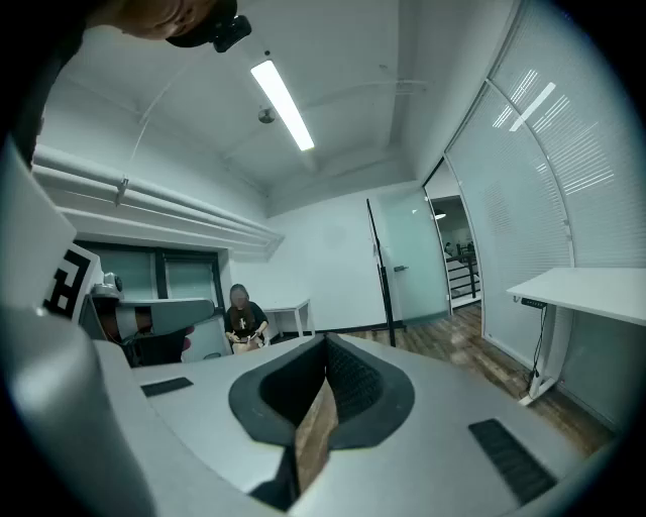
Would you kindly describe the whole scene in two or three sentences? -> This is a wide-angle view of a white-walled room with a wooden floor, a glass door standing open and a large translucent partition on the right. A dark gripper with two jaws is in the foreground over a pale surface, and a person in dark clothing is seated near the far wall. Part of another person wearing something dark on their head is visible at the top left.
Can you measure the point located at (382, 272) to point (455, 327) (cm)? -> 183 cm
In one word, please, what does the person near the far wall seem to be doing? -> Sitting
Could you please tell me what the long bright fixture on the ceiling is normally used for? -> Lighting the room.
Need the closer of the point located at (382, 272) and point (374, 185) to the camera. -> The point located at (382, 272)
